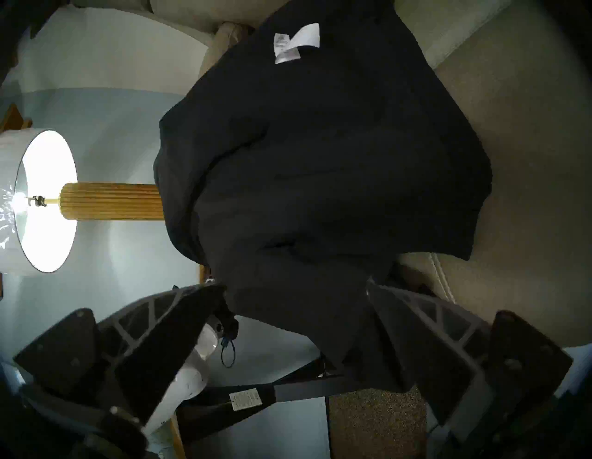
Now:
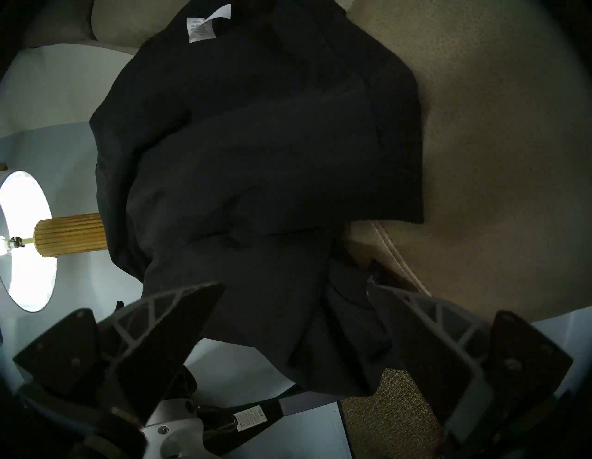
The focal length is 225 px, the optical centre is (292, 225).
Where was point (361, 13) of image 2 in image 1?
[457, 78]
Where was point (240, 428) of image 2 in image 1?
[235, 407]
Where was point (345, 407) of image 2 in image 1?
[332, 403]
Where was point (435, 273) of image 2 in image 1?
[473, 303]
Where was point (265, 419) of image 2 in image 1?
[260, 403]
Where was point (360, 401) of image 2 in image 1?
[348, 399]
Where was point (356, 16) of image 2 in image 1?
[451, 78]
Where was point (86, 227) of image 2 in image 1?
[117, 196]
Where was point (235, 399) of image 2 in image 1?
[230, 379]
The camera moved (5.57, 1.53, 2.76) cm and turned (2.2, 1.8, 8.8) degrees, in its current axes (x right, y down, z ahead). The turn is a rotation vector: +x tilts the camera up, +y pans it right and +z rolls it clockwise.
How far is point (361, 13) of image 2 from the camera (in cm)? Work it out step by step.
In image 1: (457, 78)
Lens distortion: too large to triangulate
Estimated depth ≈ 12.1 cm
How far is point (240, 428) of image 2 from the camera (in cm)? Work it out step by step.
In image 1: (235, 407)
Lens distortion: too large to triangulate
Estimated depth ≈ 62.5 cm
